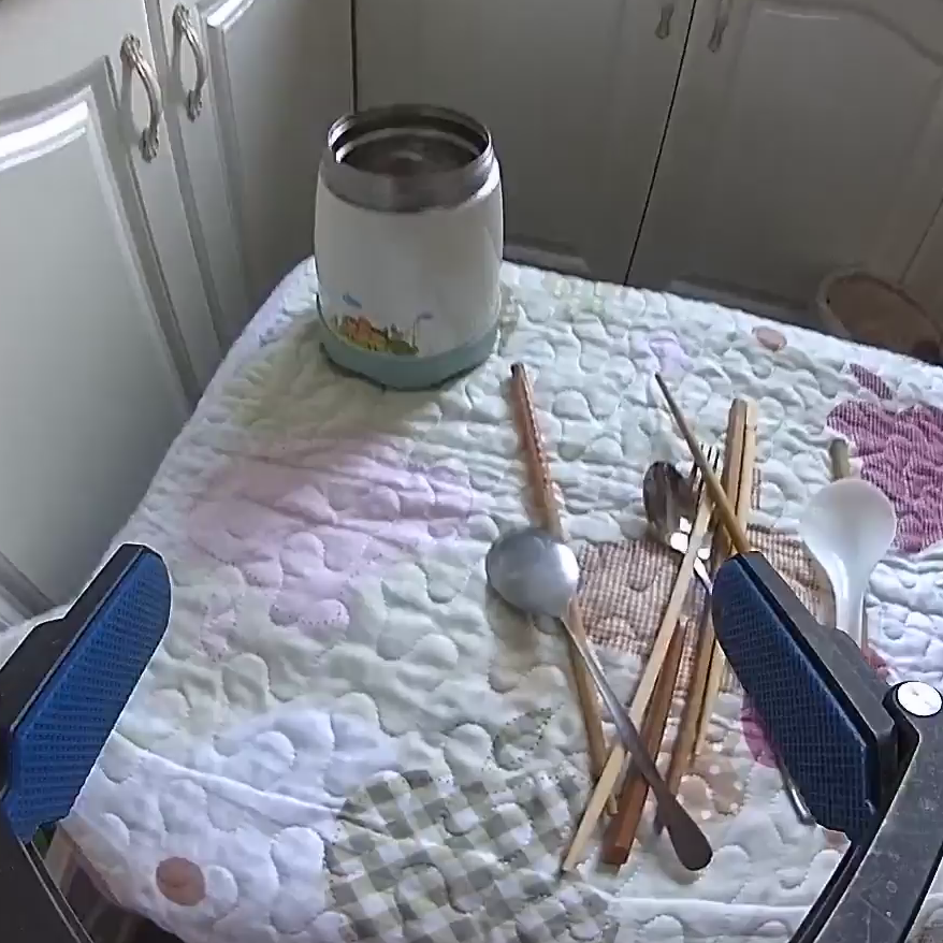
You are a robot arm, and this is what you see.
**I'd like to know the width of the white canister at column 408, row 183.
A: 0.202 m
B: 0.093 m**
B

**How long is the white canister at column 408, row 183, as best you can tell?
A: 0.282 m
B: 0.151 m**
B

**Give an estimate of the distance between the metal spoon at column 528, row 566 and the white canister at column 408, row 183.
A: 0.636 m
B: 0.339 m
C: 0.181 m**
C

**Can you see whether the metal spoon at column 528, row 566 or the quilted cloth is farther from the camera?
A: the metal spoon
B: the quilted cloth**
A

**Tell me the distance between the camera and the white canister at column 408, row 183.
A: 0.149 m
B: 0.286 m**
B

